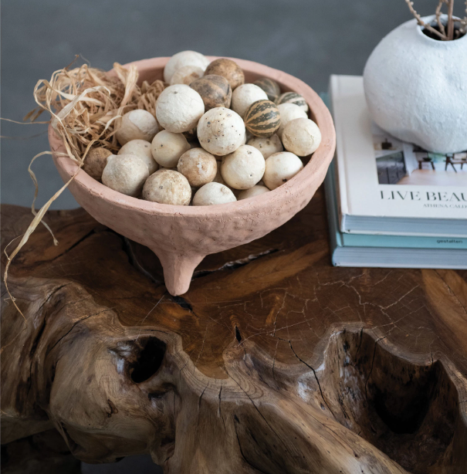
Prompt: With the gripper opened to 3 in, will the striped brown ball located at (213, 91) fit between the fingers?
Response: yes

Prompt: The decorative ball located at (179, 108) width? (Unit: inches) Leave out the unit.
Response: 2.2

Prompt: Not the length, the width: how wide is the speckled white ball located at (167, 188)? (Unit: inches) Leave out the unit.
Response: 2.0

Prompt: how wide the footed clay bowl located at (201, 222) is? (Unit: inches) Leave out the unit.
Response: 10.6

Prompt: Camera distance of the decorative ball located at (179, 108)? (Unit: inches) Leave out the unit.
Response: 36.6

